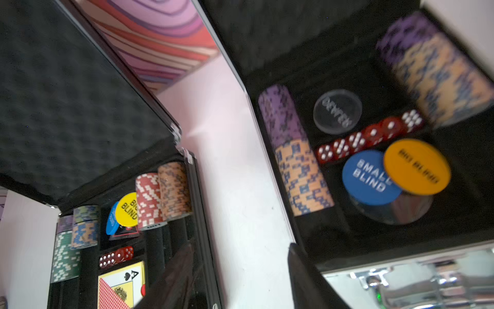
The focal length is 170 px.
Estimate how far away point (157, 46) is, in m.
0.322
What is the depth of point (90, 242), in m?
0.273
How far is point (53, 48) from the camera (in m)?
0.180
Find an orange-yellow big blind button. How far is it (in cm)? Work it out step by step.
Pixel: (417, 165)
Endpoints: (398, 185), (435, 148)
Apparent span = √((435 − 398)² + (185 − 148)²) = 52 px
Physical span ≈ 4.6 cm
Depth = focal length × physical span / apparent span = 170 × 4.6 / 52 = 15.0 cm
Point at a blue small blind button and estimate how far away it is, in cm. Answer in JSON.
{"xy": [370, 178], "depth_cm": 17.0}
